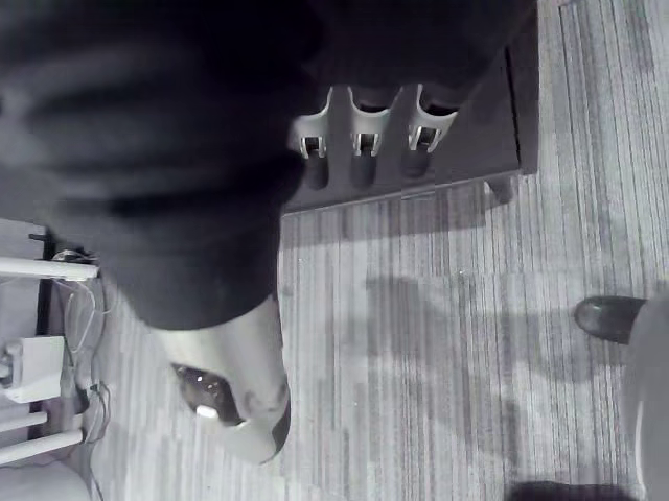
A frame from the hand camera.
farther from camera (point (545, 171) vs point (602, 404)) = point (545, 171)
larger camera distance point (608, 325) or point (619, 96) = point (619, 96)
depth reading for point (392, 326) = 69.8 centimetres
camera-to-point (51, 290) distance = 162.5 centimetres
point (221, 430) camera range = 13.0 centimetres
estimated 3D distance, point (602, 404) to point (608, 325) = 13.6 centimetres
